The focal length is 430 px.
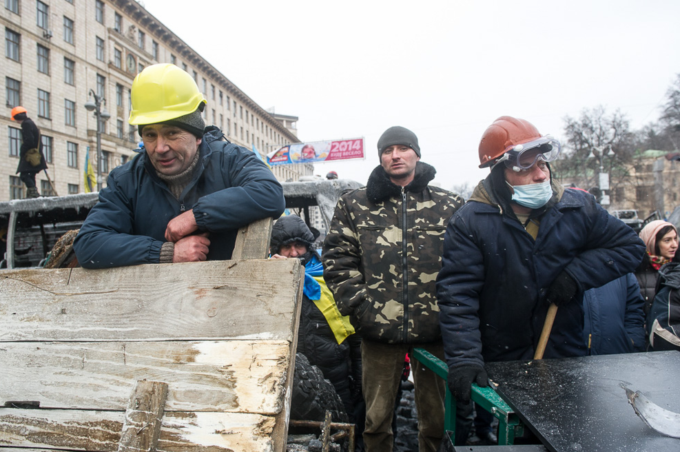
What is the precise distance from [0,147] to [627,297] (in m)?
31.0

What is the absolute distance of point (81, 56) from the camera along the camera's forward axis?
31.6 meters

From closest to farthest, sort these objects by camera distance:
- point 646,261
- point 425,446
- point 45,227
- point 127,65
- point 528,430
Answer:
point 528,430, point 425,446, point 646,261, point 45,227, point 127,65

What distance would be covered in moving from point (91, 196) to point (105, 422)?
3.69 m

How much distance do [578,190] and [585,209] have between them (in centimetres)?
13

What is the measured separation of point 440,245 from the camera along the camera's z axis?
111 inches

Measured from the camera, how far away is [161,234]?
6.25ft

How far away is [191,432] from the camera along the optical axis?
4.26 ft

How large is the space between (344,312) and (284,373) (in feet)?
4.50

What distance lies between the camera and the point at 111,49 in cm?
3486

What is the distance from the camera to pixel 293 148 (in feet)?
96.5

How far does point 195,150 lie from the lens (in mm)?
1927

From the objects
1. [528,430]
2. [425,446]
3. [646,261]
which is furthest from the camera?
[646,261]

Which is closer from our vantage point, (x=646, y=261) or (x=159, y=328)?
(x=159, y=328)

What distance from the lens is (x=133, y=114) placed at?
181 cm

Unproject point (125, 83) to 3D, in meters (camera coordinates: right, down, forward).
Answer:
(-18.50, -12.24, 36.47)

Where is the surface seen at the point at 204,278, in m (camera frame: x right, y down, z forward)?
(-0.49, 0.19, 1.52)

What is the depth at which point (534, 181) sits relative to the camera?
227cm

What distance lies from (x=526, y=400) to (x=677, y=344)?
73.8 inches

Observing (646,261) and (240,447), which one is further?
(646,261)

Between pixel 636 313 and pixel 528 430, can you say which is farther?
pixel 636 313

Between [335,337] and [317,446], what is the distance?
1572mm

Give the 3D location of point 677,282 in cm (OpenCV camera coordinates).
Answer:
(230, 38, 295)
